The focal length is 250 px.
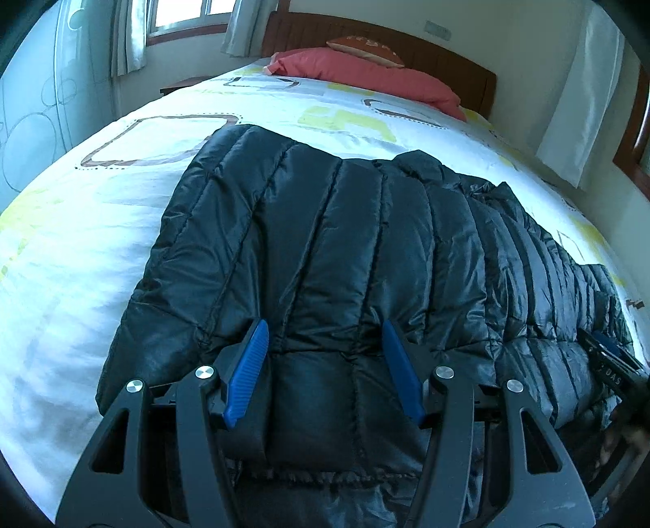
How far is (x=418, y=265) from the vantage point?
13.4cm

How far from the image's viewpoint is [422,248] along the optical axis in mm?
140

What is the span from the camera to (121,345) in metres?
0.081

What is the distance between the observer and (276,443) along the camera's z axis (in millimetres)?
81

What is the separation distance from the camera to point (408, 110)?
61.2cm

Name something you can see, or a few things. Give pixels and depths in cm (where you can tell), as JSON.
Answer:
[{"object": "patterned bedsheet", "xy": [81, 252]}, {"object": "black puffer jacket", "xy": [345, 244], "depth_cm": 13.3}]

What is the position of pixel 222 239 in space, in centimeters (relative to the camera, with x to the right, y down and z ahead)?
(-5.2, -1.2, 12.0)

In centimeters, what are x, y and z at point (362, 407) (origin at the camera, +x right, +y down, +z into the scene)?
(1.7, 6.2, 9.3)

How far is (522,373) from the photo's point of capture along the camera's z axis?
0.339 feet

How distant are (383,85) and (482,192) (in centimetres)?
78.6

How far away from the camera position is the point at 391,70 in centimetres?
78.6

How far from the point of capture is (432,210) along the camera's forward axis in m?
0.159

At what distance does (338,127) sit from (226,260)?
0.336m

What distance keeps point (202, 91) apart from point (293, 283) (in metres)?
0.646

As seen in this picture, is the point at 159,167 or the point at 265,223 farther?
the point at 159,167

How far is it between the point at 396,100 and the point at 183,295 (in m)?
0.882

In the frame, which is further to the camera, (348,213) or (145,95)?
(145,95)
